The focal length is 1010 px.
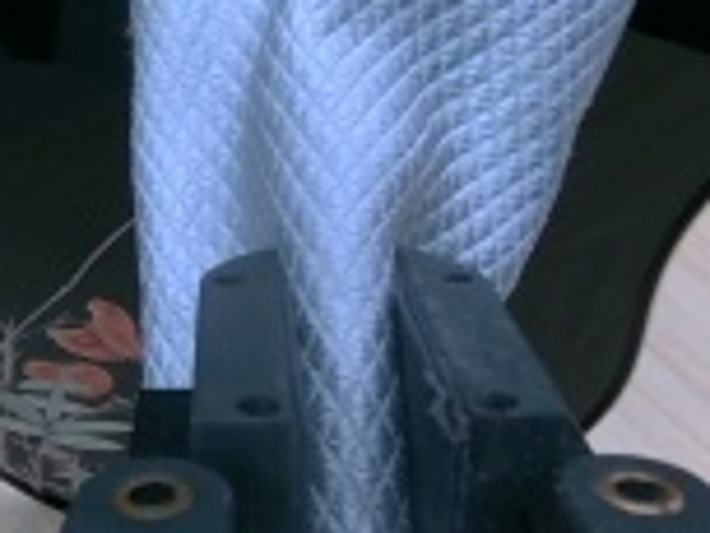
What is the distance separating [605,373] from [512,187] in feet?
0.443

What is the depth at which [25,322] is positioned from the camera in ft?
0.726

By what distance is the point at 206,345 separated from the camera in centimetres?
8.6

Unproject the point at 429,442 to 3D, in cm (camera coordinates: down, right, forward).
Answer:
(1.4, 0.6, 8.4)

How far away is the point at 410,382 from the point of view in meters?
0.089

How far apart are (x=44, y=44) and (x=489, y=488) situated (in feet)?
0.391

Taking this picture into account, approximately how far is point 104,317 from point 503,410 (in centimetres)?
15.8

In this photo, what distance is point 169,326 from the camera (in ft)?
0.368

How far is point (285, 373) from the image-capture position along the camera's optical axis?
8.2 cm

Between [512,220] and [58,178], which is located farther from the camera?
[58,178]

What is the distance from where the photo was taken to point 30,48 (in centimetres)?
16.4

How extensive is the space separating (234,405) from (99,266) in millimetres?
138

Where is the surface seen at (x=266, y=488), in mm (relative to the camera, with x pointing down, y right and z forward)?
(17, -7, 75)

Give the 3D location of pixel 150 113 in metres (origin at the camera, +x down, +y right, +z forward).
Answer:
(-0.018, -0.025, 0.120)

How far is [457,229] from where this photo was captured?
10.7 centimetres

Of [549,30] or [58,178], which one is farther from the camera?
[58,178]

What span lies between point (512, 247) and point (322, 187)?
0.97 inches

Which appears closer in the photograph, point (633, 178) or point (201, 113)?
point (201, 113)

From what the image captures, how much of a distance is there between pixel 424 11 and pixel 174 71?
0.102 ft

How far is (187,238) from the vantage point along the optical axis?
4.55 inches

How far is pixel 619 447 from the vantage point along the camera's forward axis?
31.8 centimetres
